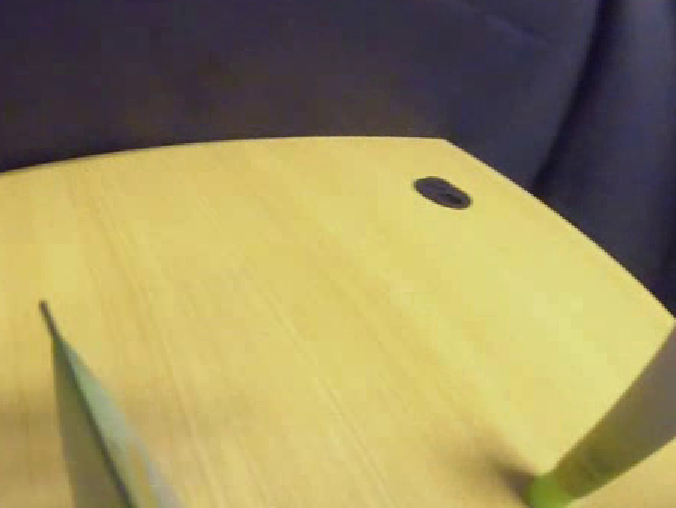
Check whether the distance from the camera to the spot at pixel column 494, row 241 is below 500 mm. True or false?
True.
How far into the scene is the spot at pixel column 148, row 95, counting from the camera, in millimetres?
Roughly 354 mm.
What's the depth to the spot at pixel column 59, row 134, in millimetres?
Roughly 333 mm.
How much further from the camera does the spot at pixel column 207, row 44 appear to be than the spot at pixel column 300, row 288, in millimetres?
Roughly 87 mm.
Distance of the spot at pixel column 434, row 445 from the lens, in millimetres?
Roughly 197 mm.
